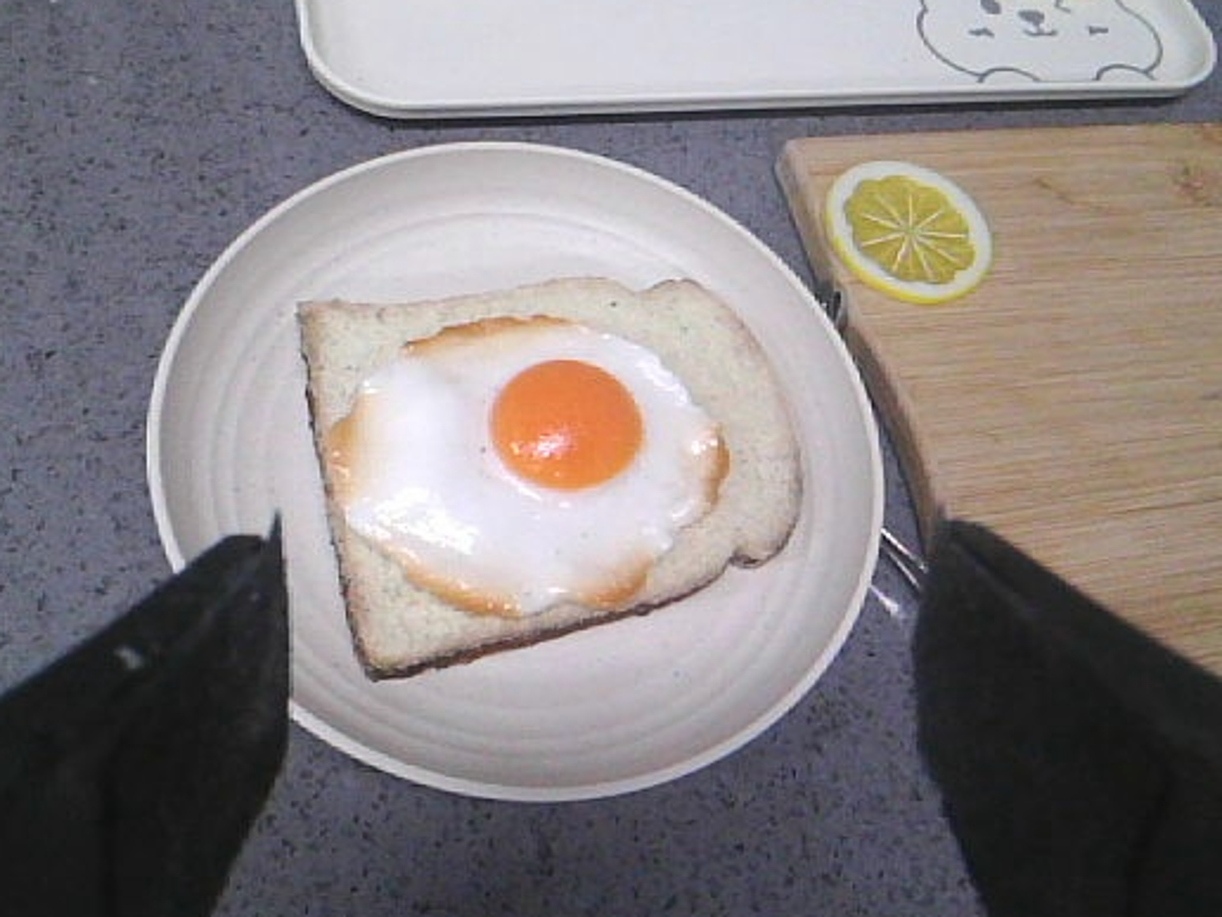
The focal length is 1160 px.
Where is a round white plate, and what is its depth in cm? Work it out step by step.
Position in the image: (626, 704)
Edges: (302, 192), (740, 742)
Size in pixels = √((740 − 302)² + (742 − 192)²) = 703 px
Actual size ≈ 19.5 cm
Distance from the camera = focal length × actual size / size in pixels = 1160 × 19.5 / 703 = 32.2 cm
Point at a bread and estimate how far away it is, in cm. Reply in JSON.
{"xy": [403, 631], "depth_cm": 28.5}
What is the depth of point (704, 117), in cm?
42.9
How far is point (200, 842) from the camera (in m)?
0.09
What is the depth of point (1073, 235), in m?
0.41
